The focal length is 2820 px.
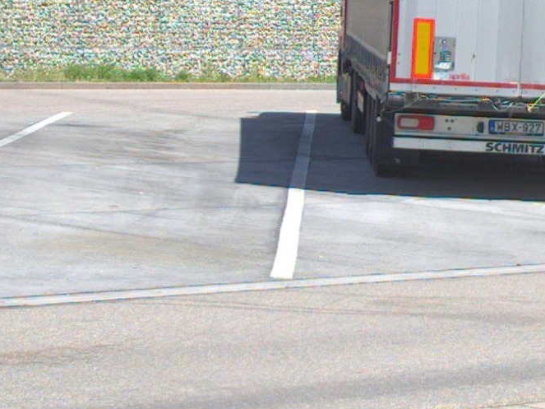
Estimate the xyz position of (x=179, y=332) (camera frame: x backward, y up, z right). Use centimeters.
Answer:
(-1517, -68, -50)

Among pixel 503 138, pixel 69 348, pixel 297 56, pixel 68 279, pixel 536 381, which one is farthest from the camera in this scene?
pixel 297 56

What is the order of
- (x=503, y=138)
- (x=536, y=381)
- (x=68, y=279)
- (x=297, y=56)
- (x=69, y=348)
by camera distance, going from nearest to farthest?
(x=536, y=381) → (x=69, y=348) → (x=68, y=279) → (x=503, y=138) → (x=297, y=56)

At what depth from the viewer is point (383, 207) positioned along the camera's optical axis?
25037mm

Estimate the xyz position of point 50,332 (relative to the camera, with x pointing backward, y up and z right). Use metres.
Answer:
(-15.27, -0.68, -1.20)

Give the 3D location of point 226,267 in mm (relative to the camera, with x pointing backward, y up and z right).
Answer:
(-19507, -426, -318)

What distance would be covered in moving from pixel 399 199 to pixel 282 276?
701 centimetres

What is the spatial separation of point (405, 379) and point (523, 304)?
4396 millimetres

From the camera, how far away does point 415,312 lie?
1658 centimetres

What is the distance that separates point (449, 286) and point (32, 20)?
107 ft

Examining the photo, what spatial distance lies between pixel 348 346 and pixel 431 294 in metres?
3.38

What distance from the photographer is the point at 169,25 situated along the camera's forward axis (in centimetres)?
5288

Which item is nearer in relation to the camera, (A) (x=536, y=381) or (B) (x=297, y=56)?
(A) (x=536, y=381)

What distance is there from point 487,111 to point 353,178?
1.58m

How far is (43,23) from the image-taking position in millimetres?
50817

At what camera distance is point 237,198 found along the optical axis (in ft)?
83.2

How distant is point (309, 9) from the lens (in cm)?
5542

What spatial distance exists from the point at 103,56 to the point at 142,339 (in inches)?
1454

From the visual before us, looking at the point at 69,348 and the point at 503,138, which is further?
the point at 503,138

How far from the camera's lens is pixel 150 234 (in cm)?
2179

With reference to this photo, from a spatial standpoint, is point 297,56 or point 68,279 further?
point 297,56

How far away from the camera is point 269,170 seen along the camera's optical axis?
96.4ft

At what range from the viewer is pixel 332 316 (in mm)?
16341
